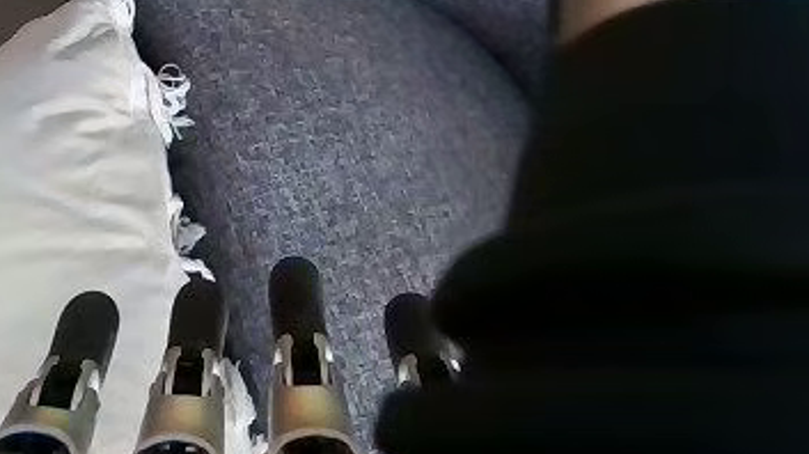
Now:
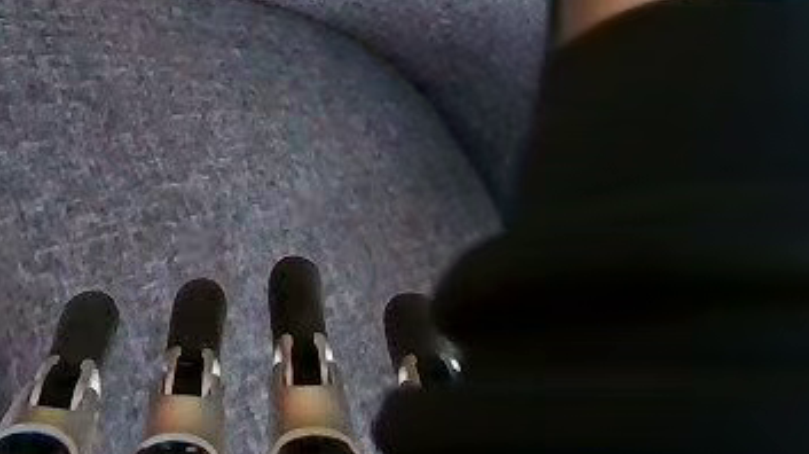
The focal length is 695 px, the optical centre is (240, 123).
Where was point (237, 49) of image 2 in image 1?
[361, 14]
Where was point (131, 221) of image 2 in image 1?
[307, 131]
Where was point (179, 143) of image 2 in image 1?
[332, 79]
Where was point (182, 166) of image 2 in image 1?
[336, 96]
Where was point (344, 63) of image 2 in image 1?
[439, 31]
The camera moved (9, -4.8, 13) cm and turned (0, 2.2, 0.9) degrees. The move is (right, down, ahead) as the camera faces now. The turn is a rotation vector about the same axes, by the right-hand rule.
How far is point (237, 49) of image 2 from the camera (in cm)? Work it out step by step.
Match in image 1: (361, 14)
Lens distortion: small
With the camera's turn undone = (361, 14) rotated by (0, -2.2, -0.9) degrees = (332, 13)
Shift in x = 332 - 237 = 95 px
Pixels from centre = 332 - 240 = 92 px
Depth = (focal length * move right - pixels from centre * move ahead) / shift = (695 * 9 - 92 * 13) / 95 = (6255 - 1196) / 95 = 5059 / 95 = 53.3 cm
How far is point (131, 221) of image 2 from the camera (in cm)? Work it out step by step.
Match in image 1: (307, 131)
Lens distortion: small
With the camera's turn undone = (307, 131) rotated by (0, -2.2, -0.9) degrees = (280, 130)
Shift in x = 280 - 131 = 149 px
Pixels from centre = 280 - 240 = 40 px
Depth = (focal length * move right - pixels from centre * move ahead) / shift = (695 * 9 - 40 * 13) / 149 = (6255 - 520) / 149 = 5735 / 149 = 38.5 cm
